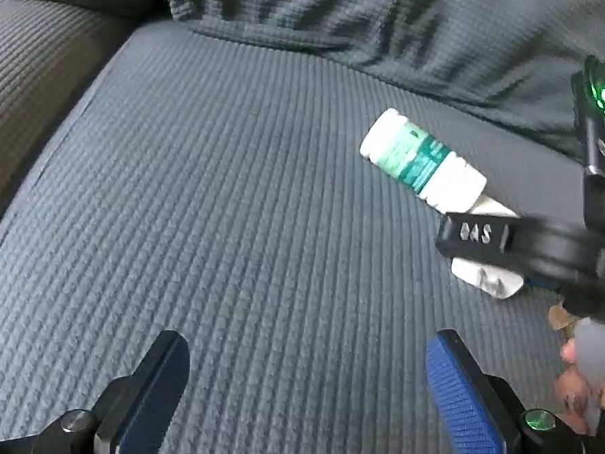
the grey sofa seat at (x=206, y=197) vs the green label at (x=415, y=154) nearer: The grey sofa seat
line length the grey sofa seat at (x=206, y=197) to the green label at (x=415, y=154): 13.3 cm
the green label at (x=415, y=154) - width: 3.3 cm
